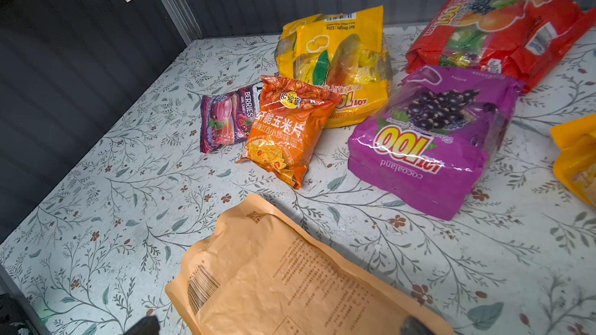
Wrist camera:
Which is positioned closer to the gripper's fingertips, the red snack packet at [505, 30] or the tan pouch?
The tan pouch.

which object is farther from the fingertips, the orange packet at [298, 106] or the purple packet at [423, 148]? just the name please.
The orange packet.

